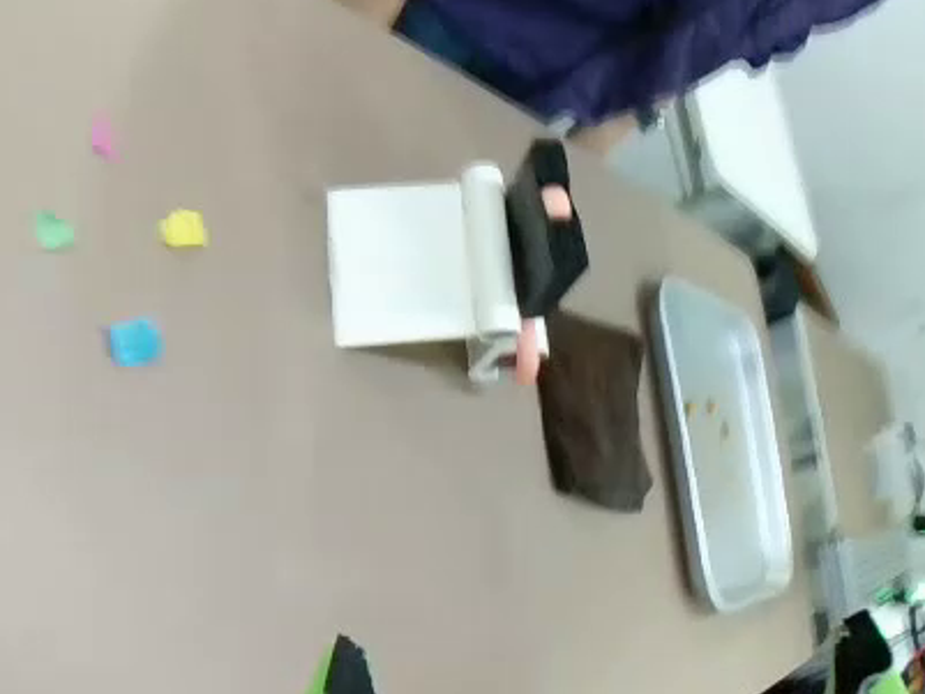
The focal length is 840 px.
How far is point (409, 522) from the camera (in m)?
0.509
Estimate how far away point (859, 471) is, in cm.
229.6
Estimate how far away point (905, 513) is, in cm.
253.0
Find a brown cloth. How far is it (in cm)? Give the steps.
Location: (589, 376)
Opposite edges: (587, 321), (600, 505)
Size in pixels = sqrt((600 - 587)**2 + (505 - 321)**2) = 184 px
Physical size ~ 16.3 cm
Depth = focal length * physical size / size in pixels = 840 * 16.3 / 184 = 74.4 cm
